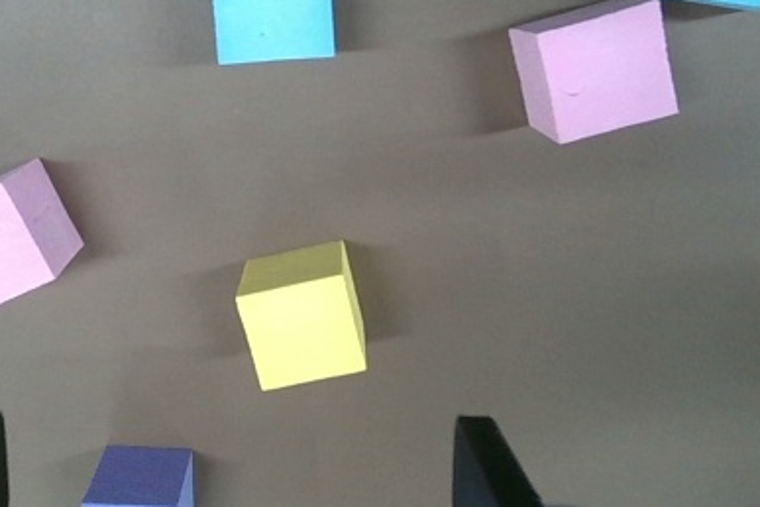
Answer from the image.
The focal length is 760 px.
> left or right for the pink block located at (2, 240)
left
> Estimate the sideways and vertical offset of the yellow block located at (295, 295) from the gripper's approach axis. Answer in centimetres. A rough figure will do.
right by 2 cm, down by 3 cm
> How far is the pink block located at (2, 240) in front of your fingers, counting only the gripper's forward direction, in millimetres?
around 264 mm
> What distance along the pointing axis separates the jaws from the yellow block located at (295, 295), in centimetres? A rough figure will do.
around 26 cm
